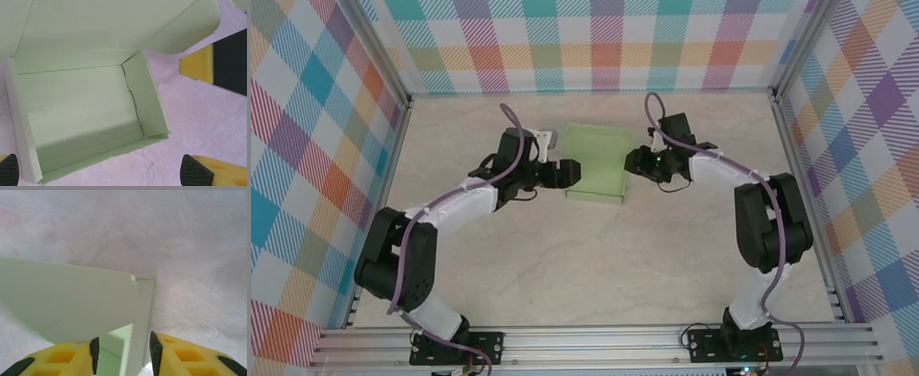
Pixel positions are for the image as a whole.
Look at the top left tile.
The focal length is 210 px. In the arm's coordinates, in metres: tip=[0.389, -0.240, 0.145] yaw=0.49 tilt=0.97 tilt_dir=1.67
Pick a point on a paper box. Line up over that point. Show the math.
Paper box: pixel (85, 101)
Going straight down, the gripper lands at: (46, 172)
Offset right in the picture ~ 0.049 m
Offset up in the picture ~ 0.076 m
Picture right, in the arm's axes = (cos(yaw), sin(yaw)) = (cos(0.49), sin(0.49)) = (0.882, 0.471)
Picture up, in the arm's axes = (-sin(yaw), cos(yaw)) = (-0.471, 0.882)
Move = offset right * picture right + offset up * picture up = 0.049 * (0.882, 0.471) + 0.076 * (-0.471, 0.882) = (0.007, 0.090) m
Target = tip + move = (0.389, -0.240) + (0.007, 0.090) = (0.396, -0.150) m
Distance to move = sqrt(0.007**2 + 0.090**2) = 0.090 m
Lined up before moving (within 0.02 m)? 0.090 >= 0.02, so no
